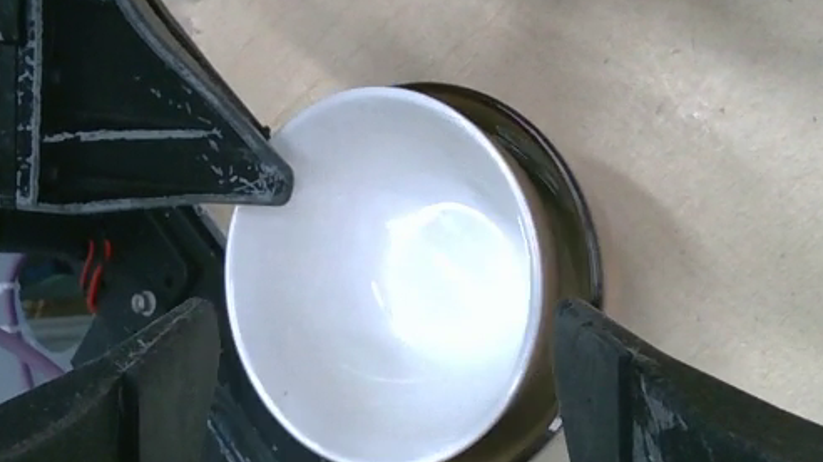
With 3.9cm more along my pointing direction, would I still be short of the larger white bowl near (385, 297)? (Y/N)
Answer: Y.
